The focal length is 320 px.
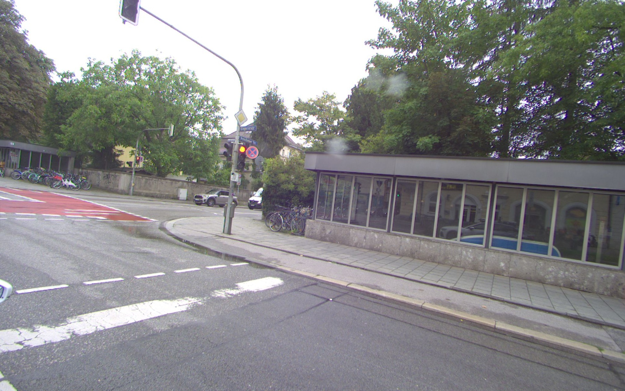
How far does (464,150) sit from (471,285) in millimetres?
7939

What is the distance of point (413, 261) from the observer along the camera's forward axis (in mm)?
9558

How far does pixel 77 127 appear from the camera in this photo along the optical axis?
27581 mm

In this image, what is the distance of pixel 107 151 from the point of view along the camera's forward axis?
2982cm

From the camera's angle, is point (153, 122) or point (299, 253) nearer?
point (299, 253)

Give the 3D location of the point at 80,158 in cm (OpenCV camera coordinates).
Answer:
(-2335, -442, 3212)

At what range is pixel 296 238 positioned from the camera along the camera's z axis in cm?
1169

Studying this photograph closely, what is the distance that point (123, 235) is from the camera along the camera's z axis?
8905 millimetres

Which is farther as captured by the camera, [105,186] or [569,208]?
[105,186]

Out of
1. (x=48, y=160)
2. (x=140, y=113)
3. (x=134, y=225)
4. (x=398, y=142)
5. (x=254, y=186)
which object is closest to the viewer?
(x=134, y=225)

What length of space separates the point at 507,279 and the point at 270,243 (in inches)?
259

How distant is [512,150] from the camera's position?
13625 millimetres

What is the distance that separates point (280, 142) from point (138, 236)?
1582 inches

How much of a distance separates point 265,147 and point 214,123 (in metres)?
12.8

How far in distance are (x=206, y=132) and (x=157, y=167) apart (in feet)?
21.2

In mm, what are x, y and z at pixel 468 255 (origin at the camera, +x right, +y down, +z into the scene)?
(4425, 1407, 9178)

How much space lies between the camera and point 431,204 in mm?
13583

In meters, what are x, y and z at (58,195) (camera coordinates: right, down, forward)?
(-15.50, -0.54, 19.47)

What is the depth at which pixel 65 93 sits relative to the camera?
26537 millimetres

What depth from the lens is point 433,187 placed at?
533 inches

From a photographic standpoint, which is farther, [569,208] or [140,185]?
[140,185]

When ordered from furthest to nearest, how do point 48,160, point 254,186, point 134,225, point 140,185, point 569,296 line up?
1. point 254,186
2. point 48,160
3. point 140,185
4. point 134,225
5. point 569,296

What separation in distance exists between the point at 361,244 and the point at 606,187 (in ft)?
21.0
